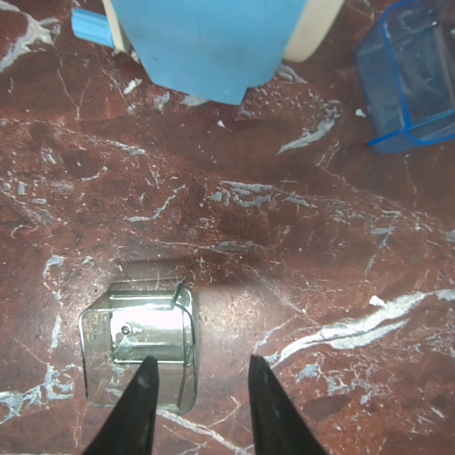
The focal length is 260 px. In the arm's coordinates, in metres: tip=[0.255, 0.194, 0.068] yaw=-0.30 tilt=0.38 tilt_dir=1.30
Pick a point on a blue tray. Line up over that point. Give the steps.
Blue tray: at (443, 74)
Spot straight below the gripper: (205, 306)
Error right in the image ≈ 0.125 m
Error up in the image ≈ 0.121 m
Image right, in the arm's axes = (cos(yaw), sin(yaw)) = (cos(-0.30), sin(-0.30)) = (0.955, -0.296)
Image up, in the arm's axes = (-sin(yaw), cos(yaw)) = (0.296, 0.955)
Move = error right · image right + error up · image up = 0.125 · (0.955, -0.296) + 0.121 · (0.296, 0.955) = (0.155, 0.079) m
Goal = tip + move = (0.255, 0.194) + (0.155, 0.079) = (0.410, 0.273) m
Length of the move = √(0.155² + 0.079²) = 0.174 m
Lined up before moving (within 0.02 m)? 0.174 ≥ 0.02, so no
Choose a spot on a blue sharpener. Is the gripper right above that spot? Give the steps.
Blue sharpener: at (211, 47)
Spot straight below the gripper: (205, 306)
Error right in the image ≈ 0.001 m
Error up in the image ≈ 0.104 m
Image right, in the arm's axes = (cos(yaw), sin(yaw)) = (cos(-0.30), sin(-0.30)) = (0.955, -0.296)
Image up, in the arm's axes = (-sin(yaw), cos(yaw)) = (0.296, 0.955)
Move = error right · image right + error up · image up = 0.001 · (0.955, -0.296) + 0.104 · (0.296, 0.955) = (0.032, 0.099) m
Goal = tip + move = (0.255, 0.194) + (0.032, 0.099) = (0.287, 0.293) m
Length of the move = √(0.032² + 0.099²) = 0.104 m
Lined up (within 0.02 m)? 0.104 ≥ 0.02, so no
